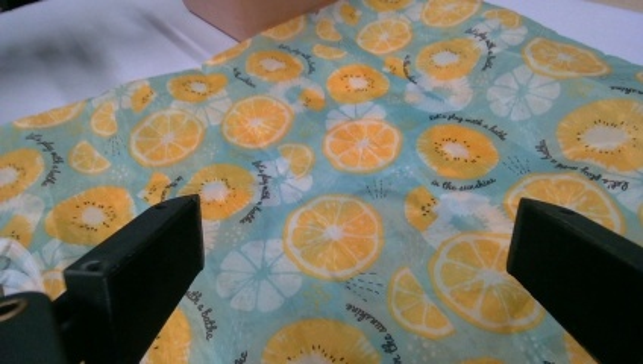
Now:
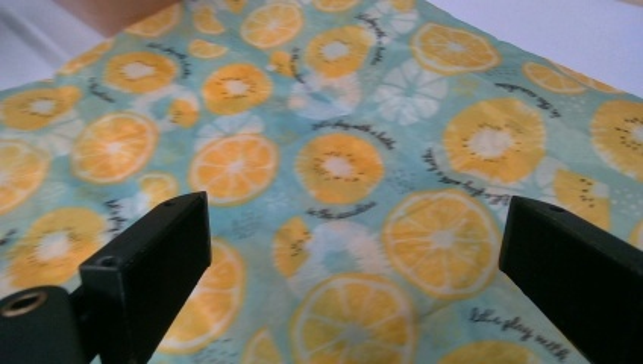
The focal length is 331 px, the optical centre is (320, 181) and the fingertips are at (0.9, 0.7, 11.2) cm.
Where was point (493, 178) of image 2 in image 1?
[609, 166]
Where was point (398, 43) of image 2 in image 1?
[509, 52]
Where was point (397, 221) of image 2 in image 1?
[517, 195]
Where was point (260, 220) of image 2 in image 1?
[390, 186]
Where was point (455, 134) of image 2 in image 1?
[569, 128]
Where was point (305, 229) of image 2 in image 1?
[432, 196]
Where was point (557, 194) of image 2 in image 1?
out of view
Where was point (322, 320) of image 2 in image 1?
[458, 265]
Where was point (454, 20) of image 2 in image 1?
[560, 37]
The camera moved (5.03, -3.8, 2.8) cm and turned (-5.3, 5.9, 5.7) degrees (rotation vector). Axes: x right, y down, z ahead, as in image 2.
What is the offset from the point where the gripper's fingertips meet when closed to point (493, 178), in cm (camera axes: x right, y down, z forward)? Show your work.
Match in image 1: (609, 166)
Lens distortion: small
Without the rotation = (609, 166) rotated by (5.3, -5.9, -5.7) degrees = (553, 112)
Disparity in y = 112 - 178 = -66 px
Pixels from centre = 112 - 181 = -69 px
Depth = (focal length · move down - pixels from centre · move ahead) / disparity = (331 · (-3.8) - (-69) · 2.8) / (-66) = (-1257.8 - (-193.2)) / (-66) = -1064.6 / (-66) = 16.1 cm
Right of the camera = (x - centre x) · depth / focal length = (493 - 320) · 16.1 / 331 = 8.4 cm
Down from the camera = (y - centre y) · depth / focal length = (178 - 181) · 16.1 / 331 = -0.1 cm
Offset = (right, down, depth) - fingertips = (8.4, -0.1, 16.1) - (0.9, 0.7, 11.2) = (7.5, -0.8, 4.9) cm
Between the fingers? no
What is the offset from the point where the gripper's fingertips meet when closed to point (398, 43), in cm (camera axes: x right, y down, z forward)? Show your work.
Match in image 1: (509, 52)
Lens distortion: small
Without the rotation = (509, 52) rotated by (5.3, -5.9, -5.7) degrees = (458, 6)
Disparity in x = 458 - 398 = 60 px
Pixels from centre = 458 - 320 = 138 px
Depth = (focal length · move right - pixels from centre · move ahead) / disparity = (331 · 5.03 - 138 · 2.8) / 60 = (1664.93 - 386.4) / 60 = 1278.53 / 60 = 21.3 cm
Right of the camera = (x - centre x) · depth / focal length = (398 - 320) · 21.3 / 331 = 5.0 cm
Down from the camera = (y - centre y) · depth / focal length = (43 - 181) · 21.3 / 331 = -8.9 cm
Offset = (right, down, depth) - fingertips = (5.0, -8.9, 21.3) - (0.9, 0.7, 11.2) = (4.1, -9.6, 10.1) cm
Between the fingers? no
